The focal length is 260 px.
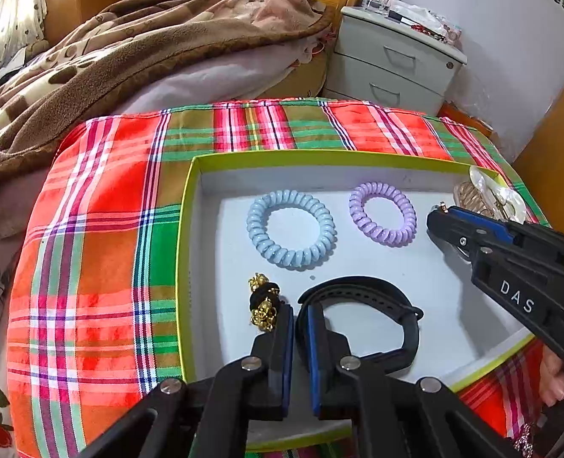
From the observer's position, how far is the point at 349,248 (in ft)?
0.510

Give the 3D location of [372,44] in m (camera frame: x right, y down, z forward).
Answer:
(0.259, -0.561, 0.605)

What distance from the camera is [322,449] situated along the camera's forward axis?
9.0cm

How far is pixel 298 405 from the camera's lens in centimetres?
10.0

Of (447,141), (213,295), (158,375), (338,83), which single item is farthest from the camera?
(338,83)

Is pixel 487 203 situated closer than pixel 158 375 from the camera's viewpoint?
No

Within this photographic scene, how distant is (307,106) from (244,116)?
6.6 centimetres

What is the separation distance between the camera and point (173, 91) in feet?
1.094

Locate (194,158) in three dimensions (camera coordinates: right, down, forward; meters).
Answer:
(-0.052, -0.041, 0.143)

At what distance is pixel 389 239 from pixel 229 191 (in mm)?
109

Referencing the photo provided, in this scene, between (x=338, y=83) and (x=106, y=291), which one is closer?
(x=106, y=291)

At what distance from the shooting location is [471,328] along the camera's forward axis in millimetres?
130

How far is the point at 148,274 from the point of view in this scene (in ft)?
0.436

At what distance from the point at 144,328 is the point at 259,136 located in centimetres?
16.6

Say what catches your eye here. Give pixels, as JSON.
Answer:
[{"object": "black watch band", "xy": [372, 301]}]

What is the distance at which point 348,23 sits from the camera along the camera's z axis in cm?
58.1

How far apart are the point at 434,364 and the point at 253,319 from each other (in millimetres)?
106

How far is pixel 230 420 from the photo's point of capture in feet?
0.165
